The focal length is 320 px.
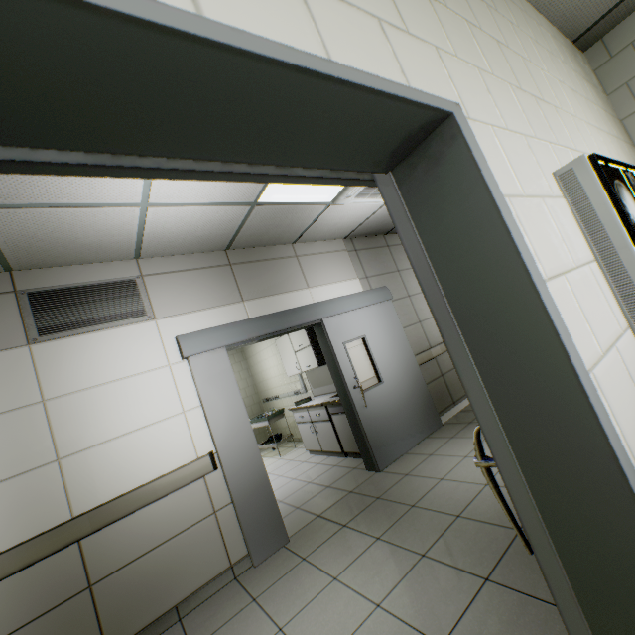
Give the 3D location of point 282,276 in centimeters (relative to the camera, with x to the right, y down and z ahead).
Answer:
(-48, -56, 430)

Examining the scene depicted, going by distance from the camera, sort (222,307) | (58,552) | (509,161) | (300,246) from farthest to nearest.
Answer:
(300,246) → (222,307) → (58,552) → (509,161)

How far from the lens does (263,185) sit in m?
2.91

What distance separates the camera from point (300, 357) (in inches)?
228

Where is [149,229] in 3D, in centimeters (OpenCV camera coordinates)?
(-156, -81, 294)

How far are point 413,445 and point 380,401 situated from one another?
805 mm

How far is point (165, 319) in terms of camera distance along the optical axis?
3357 mm

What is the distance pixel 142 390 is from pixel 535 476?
3.17 metres

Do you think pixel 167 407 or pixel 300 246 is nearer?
pixel 167 407

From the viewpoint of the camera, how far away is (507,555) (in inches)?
82.0

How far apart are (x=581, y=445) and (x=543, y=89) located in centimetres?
164

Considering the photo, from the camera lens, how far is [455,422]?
4859 millimetres

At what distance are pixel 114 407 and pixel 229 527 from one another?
159 centimetres

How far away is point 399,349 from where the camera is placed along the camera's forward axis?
4.93 metres

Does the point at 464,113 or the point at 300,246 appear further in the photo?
the point at 300,246

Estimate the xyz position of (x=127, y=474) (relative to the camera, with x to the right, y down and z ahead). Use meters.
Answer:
(-1.68, 1.39, 2.80)

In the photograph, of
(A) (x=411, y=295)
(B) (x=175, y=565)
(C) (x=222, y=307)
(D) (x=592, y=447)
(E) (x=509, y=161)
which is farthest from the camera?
(A) (x=411, y=295)

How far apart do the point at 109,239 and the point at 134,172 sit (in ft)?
8.84

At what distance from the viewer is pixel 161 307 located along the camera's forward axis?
3375 mm

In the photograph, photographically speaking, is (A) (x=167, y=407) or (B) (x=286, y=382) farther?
(B) (x=286, y=382)

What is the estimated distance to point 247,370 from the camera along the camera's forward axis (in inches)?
348

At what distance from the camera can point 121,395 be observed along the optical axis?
9.70ft

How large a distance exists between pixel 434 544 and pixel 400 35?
3.03 m
